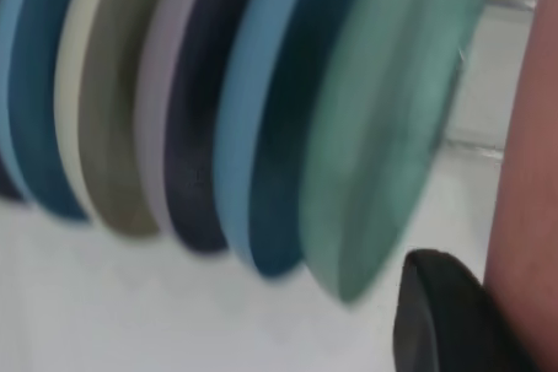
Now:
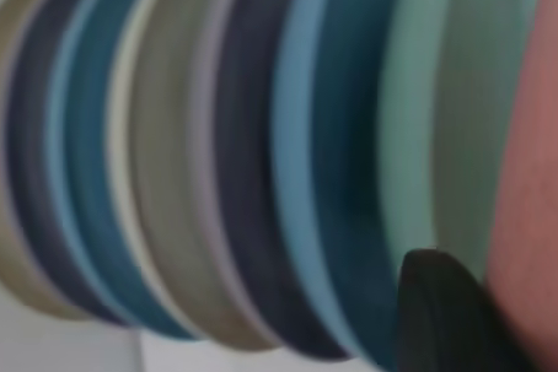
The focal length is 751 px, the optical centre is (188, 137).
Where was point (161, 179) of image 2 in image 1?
[111, 84]
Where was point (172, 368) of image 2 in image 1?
[11, 240]
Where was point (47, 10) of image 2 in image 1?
out of view
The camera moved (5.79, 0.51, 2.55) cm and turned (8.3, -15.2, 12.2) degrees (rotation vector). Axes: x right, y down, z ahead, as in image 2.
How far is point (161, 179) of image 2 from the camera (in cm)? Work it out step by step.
Same point in image 1: (111, 84)
Lens distortion: small
With the camera's turn undone = (111, 84) rotated by (-8.3, 15.2, -12.2) degrees = (313, 189)
Disparity in x = 313 - 161 = 152 px
Pixels from centre = 313 - 188 = 125 px
Depth = (focal length * move right - pixels from centre * move ahead) / disparity = (751 * 5.79 - 125 * 2.55) / 152 = (4348.29 - 318.75) / 152 = 4029.54 / 152 = 26.5 cm
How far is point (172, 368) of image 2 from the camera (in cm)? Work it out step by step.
Same point in image 1: (11, 240)
Lens distortion: small
With the camera's turn undone = (11, 240) rotated by (-8.3, 15.2, -12.2) degrees = (247, 365)
Disparity in x = 247 - 172 = 75 px
Pixels from centre = 247 - 188 = 59 px
Depth = (focal length * move right - pixels from centre * move ahead) / disparity = (751 * 5.79 - 59 * 2.55) / 75 = (4348.29 - 150.45) / 75 = 4197.84 / 75 = 56.0 cm
